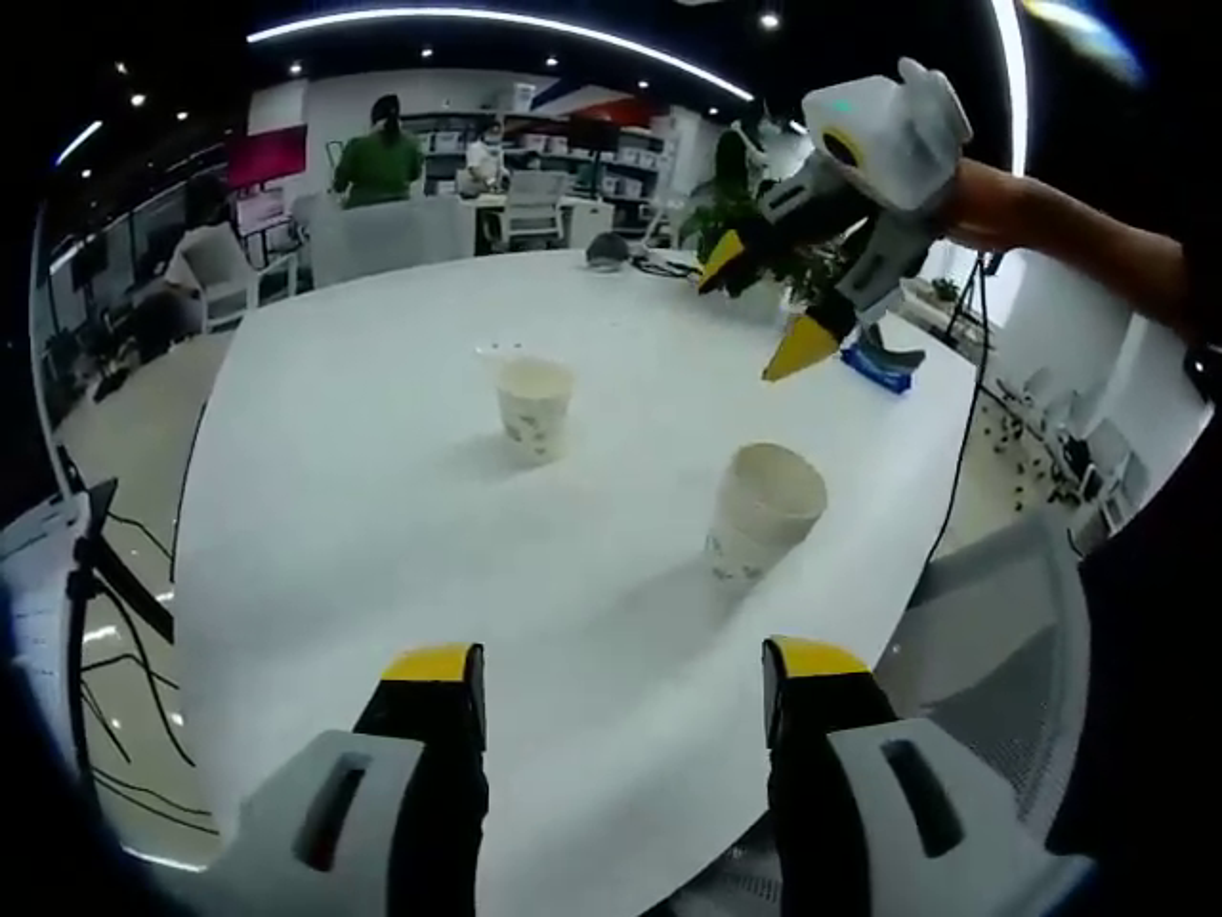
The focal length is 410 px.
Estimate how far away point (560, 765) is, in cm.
19.8
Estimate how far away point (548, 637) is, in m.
0.268
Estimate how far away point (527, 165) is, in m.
3.568
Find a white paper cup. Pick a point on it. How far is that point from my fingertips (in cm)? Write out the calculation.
Where the fingertips would meet: pixel (615, 616), depth: about 12.4 cm
White paper cup: pixel (531, 386), depth: about 35.9 cm
Ahead = object depth - fingertip depth = 35.9 - 12.4 = 23.5 cm
Right of the fingertips: about -8.1 cm
Down from the fingertips: about -11.8 cm
Straight-line distance = sqrt(ahead^2 + right^2 + down^2) = sqrt(23.5^2 + (-8.1)^2 + (-11.8)^2) = 27.5 cm
